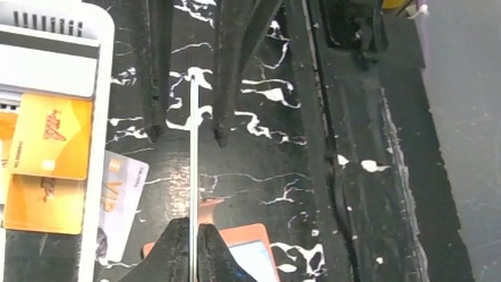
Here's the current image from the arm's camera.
Input: Looking at the frame, which way is the orange-gold card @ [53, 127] from the white basket @ [69, 17], up or down?
Output: down
Input: left or right: which way should the orange-gold card move to be centred horizontally in the shot?
Output: right
Input: Would the orange-gold card be too wide to fit between fingers spread 3.4 centimeters apart?
Output: Yes.
